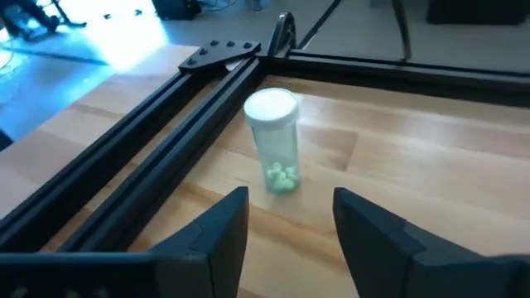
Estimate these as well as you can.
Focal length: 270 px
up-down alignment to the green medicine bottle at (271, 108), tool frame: 1in up.
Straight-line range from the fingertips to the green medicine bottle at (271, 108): 2in.
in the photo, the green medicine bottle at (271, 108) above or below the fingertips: Above.
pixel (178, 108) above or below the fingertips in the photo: Above.
